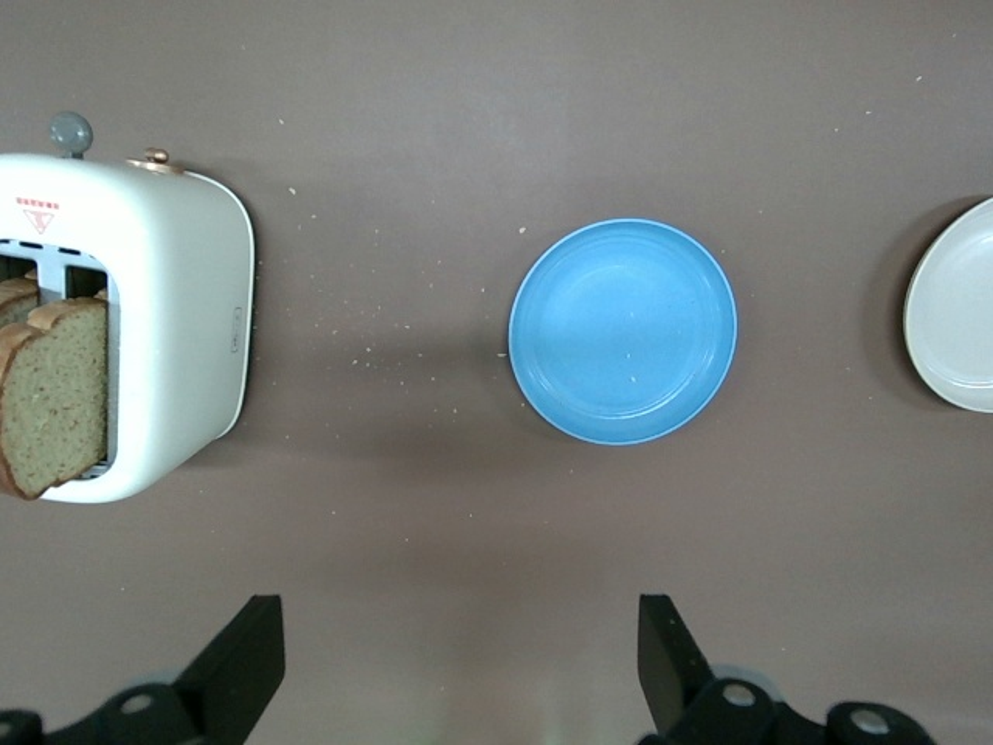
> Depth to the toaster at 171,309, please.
about 15.2 inches
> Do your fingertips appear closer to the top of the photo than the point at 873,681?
yes
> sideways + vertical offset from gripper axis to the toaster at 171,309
8.0 inches to the left, 3.4 inches up
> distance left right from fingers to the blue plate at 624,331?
4.7 inches to the right
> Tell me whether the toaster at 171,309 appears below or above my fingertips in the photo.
above
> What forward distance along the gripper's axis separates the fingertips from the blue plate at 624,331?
about 15.0 inches
